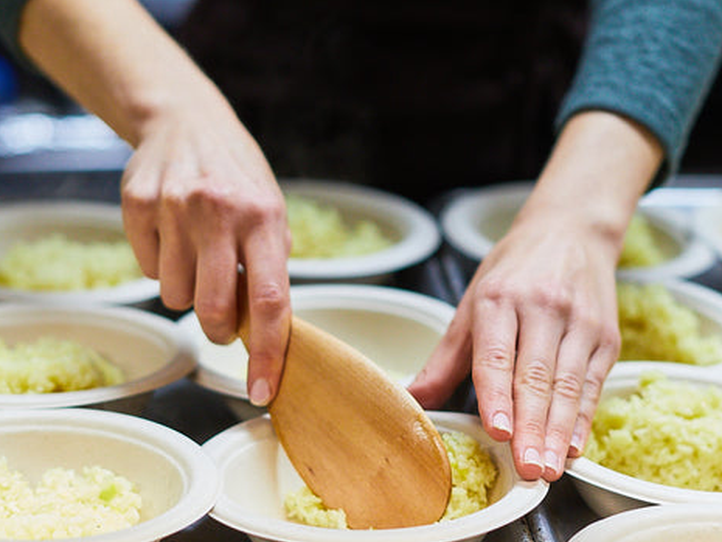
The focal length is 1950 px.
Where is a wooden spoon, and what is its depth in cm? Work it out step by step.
Pixel: (357, 434)
Opposite edges: (244, 316), (427, 522)
Span in the image = sqrt((427 - 244)^2 + (522 - 316)^2) = 276 px
Actual span: about 12.8 cm
Depth = focal length * actual span / span in the image = 1950 * 12.8 / 276 = 90.4 cm
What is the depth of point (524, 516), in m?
0.885
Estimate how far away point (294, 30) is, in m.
1.255
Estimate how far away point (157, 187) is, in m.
0.920
